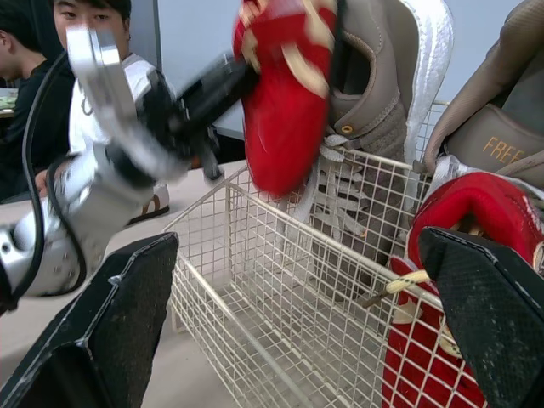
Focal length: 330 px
Find the depth of point column 481, row 104.
About 19.0cm

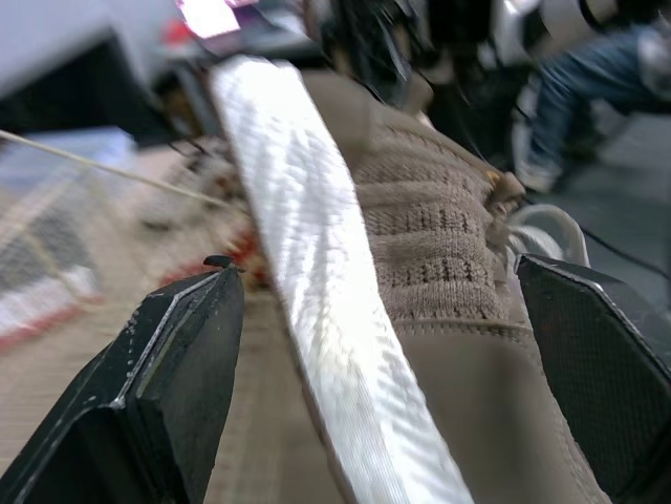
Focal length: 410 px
Find the depth of point column 577, row 22.
About 31.2cm

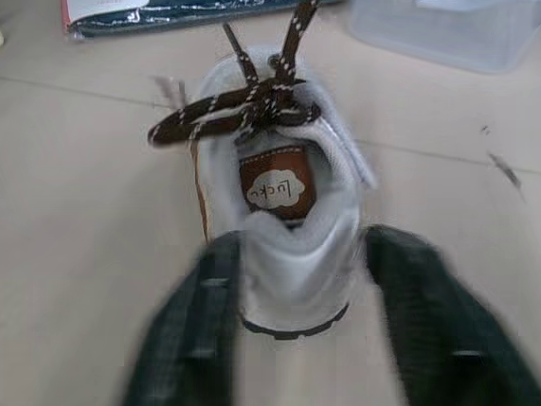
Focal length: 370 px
Find the depth of point column 261, row 276.
About 10.6cm

